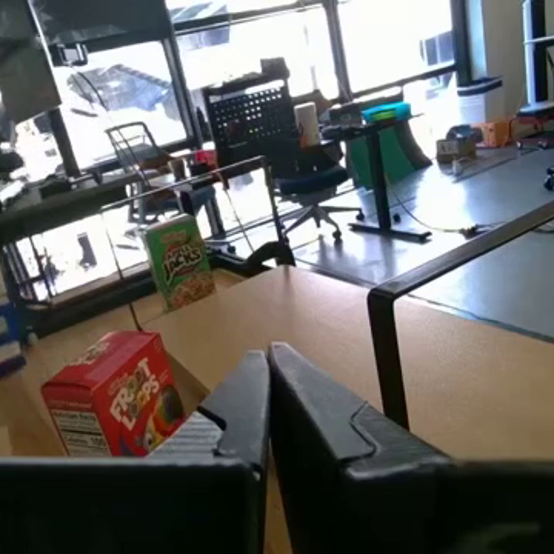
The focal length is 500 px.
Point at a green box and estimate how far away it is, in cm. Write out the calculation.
Location: (174, 243)
Edges: (152, 270), (206, 252)
Size in pixels = √((206 − 152)² + (270 − 252)²) = 57 px
True size ≈ 7.6 cm
Distance = focal length × true size ÷ size in pixels = 500 × 7.6 ÷ 57 = 66.7 cm
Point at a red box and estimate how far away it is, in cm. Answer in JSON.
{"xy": [110, 394], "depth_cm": 29.4}
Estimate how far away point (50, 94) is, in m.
1.101
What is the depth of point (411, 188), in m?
4.106
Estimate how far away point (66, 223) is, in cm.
111.3
